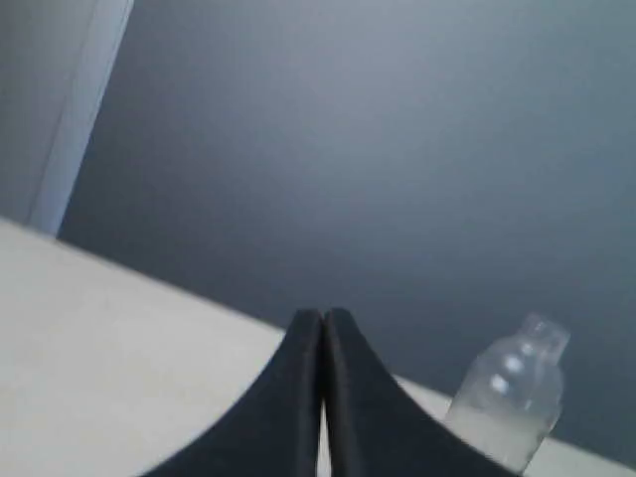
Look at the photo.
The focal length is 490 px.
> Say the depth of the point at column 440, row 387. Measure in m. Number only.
1.052
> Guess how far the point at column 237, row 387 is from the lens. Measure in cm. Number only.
58.6
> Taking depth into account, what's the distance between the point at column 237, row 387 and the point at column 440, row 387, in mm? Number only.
610
